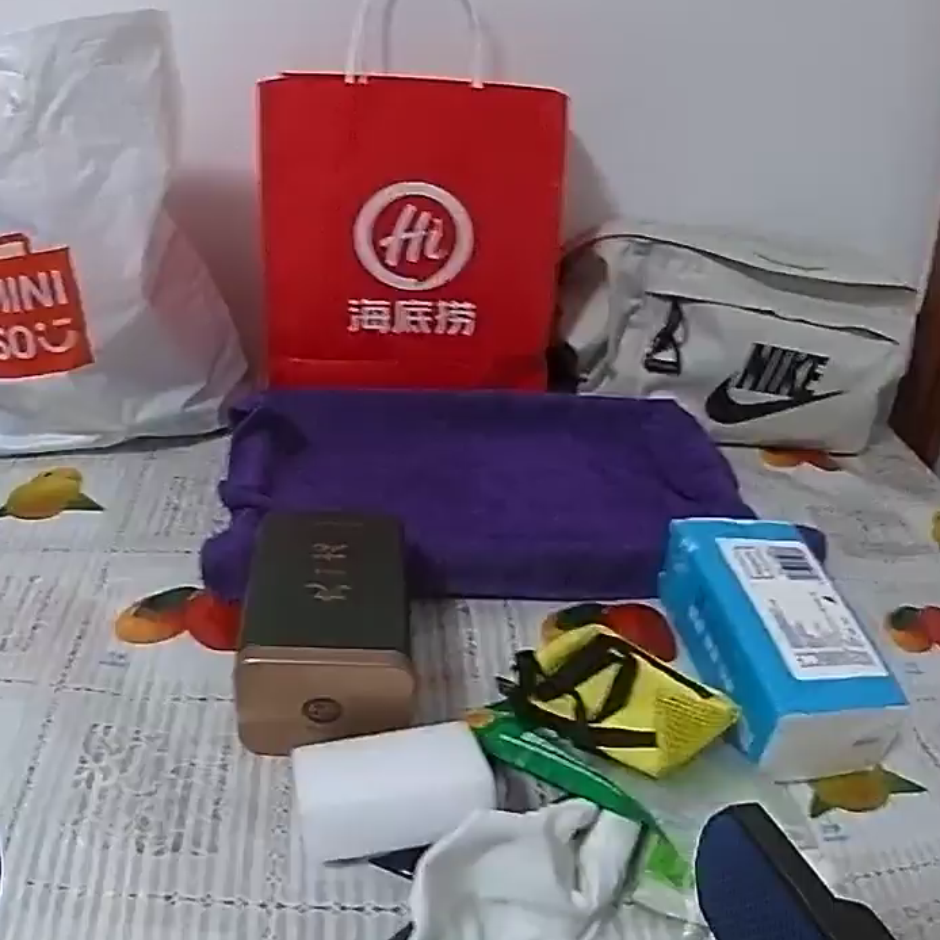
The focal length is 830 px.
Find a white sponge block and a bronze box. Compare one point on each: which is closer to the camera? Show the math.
White sponge block: at (398, 778), depth ≈ 33.5 cm
Bronze box: at (324, 635), depth ≈ 37.4 cm
Depths: 33.5 < 37.4
Closer: white sponge block
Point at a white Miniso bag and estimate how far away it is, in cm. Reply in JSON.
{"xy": [53, 270], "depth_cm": 50.2}
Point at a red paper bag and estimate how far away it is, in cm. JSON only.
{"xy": [412, 243], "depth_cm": 58.5}
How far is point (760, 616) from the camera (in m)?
0.40
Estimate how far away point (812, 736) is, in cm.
35.4
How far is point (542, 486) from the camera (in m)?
0.59
